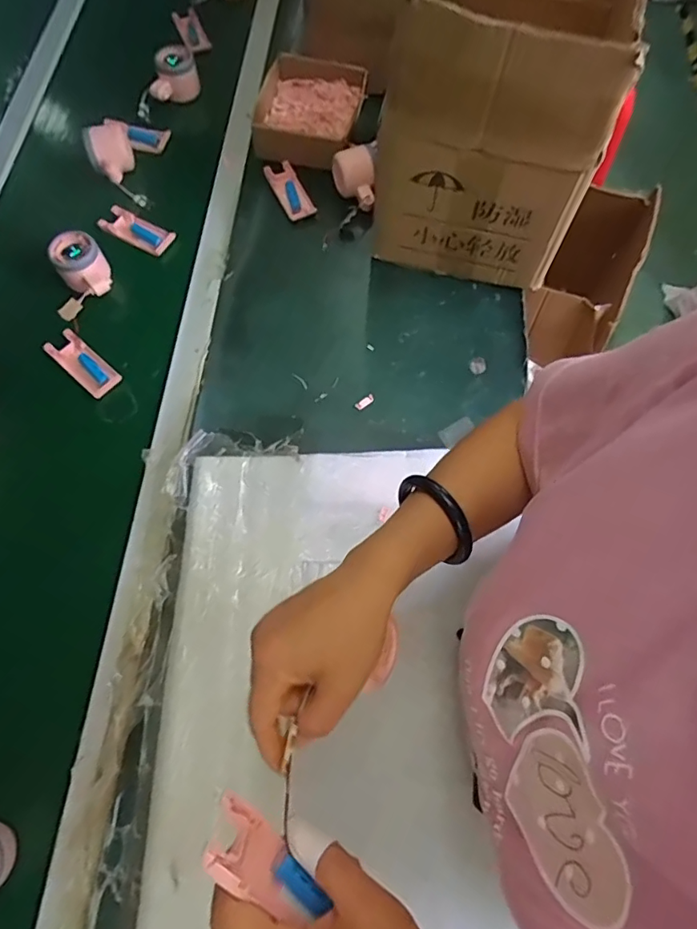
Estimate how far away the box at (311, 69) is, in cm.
76.2
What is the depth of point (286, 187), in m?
0.73
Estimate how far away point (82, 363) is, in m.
0.63
